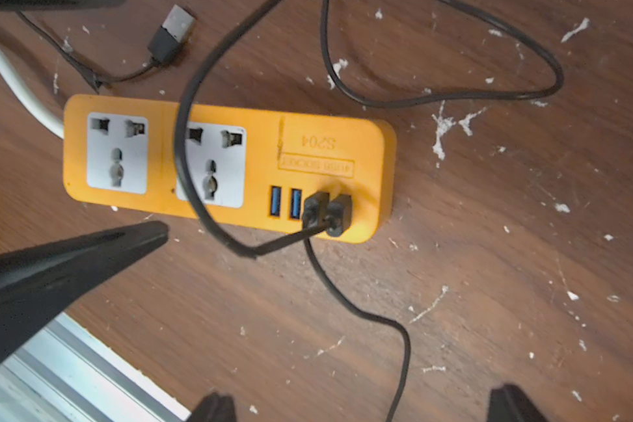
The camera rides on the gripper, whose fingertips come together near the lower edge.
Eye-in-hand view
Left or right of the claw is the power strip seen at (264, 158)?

left

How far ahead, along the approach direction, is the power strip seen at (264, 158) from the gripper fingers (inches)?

It's 4.3 inches.

